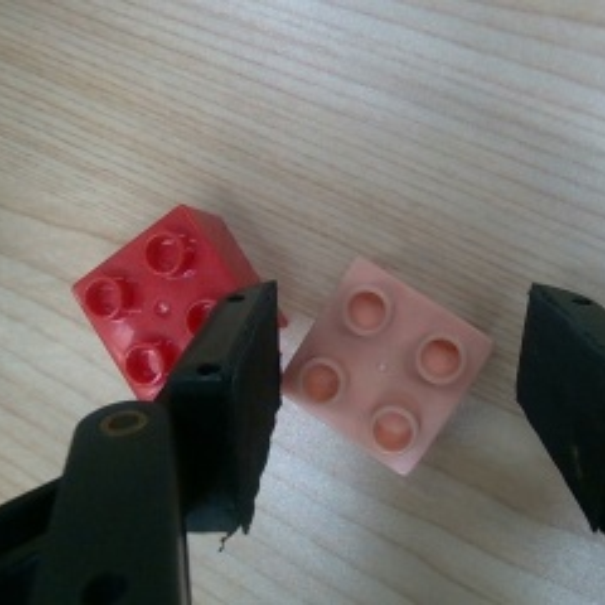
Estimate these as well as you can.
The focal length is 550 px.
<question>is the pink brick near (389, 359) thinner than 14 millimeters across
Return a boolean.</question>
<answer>false</answer>
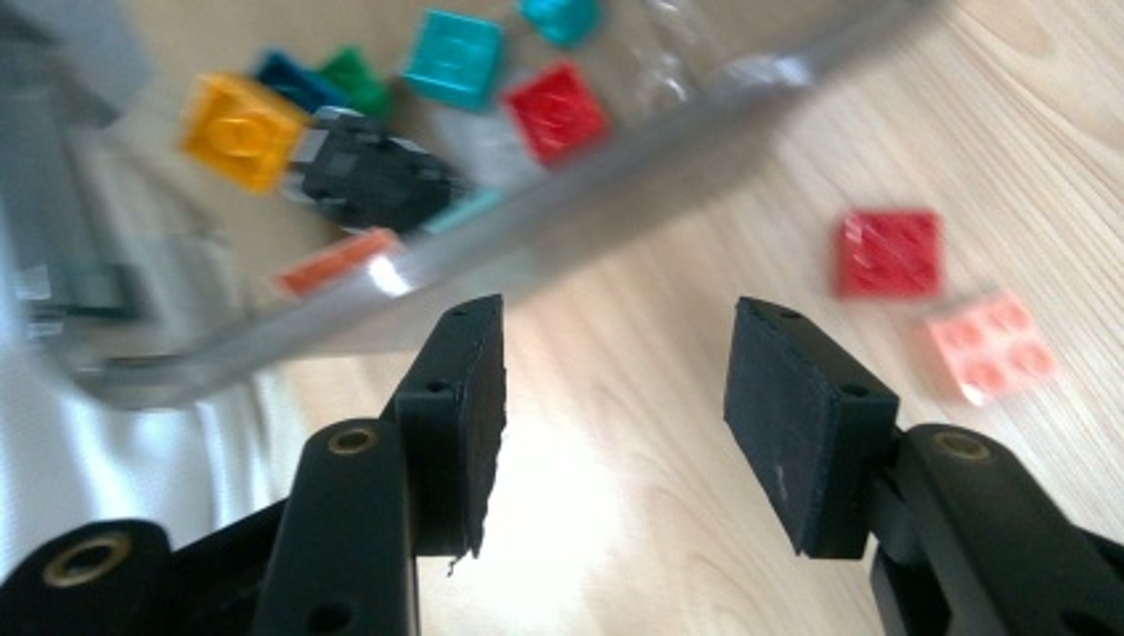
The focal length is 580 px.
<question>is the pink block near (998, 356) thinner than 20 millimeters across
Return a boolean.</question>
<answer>false</answer>
